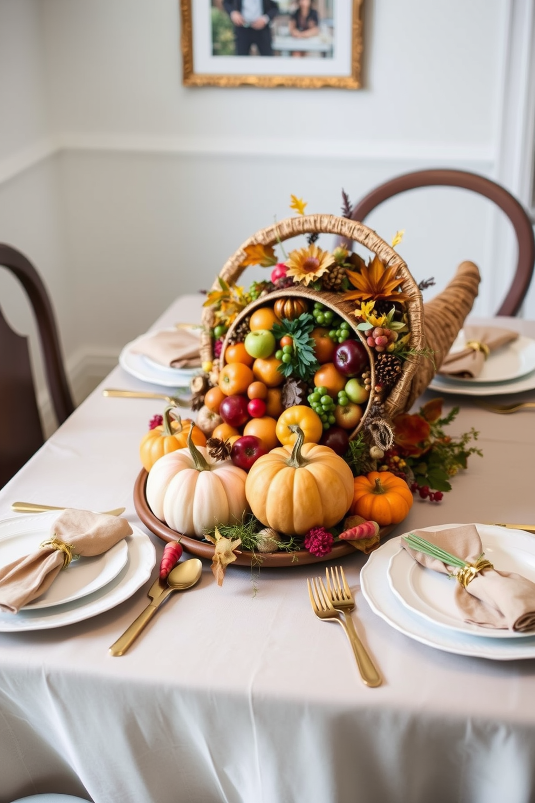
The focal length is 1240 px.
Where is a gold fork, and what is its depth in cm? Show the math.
Position in the image: (345, 608)
Endpoints: (330, 567), (375, 685)
Span in pixels = √((375 − 330)² + (685 − 567)²) = 126 px
Actual span ≈ 16.2 cm
Depth = focal length × actual span ÷ span in pixels = 1240 × 16.2 ÷ 126 = 159.4 cm
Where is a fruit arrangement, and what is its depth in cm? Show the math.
Position in the image: (299, 401)
Endpoints: (219, 580), (363, 227)
Span in pixels = √((363 − 219)² + (580 − 227)²) = 381 px
Actual span ≈ 54.8 cm
Depth = focal length × actual span ÷ span in pixels = 1240 × 54.8 ÷ 381 = 178.4 cm
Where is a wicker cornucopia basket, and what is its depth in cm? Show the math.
Position in the image: (420, 315)
Endpoints: (225, 265), (456, 335)
Span in pixels = √((456 − 225)² + (335 − 265)²) = 241 px
Actual span ≈ 36.1 cm
Depth = focal length × actual span ÷ span in pixels = 1240 × 36.1 ÷ 241 = 185.7 cm
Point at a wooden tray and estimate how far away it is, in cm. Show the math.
Position in the image: (245, 553)
Endpoints: (136, 512), (386, 534)
Span in pixels = √((386 − 136)² + (534 − 512)²) = 251 px
Actual span ≈ 33.5 cm
Depth = focal length × actual span ÷ span in pixels = 1240 × 33.5 ÷ 251 = 165.5 cm
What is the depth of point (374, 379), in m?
1.770
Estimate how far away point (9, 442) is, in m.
2.222
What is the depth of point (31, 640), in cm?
152.5
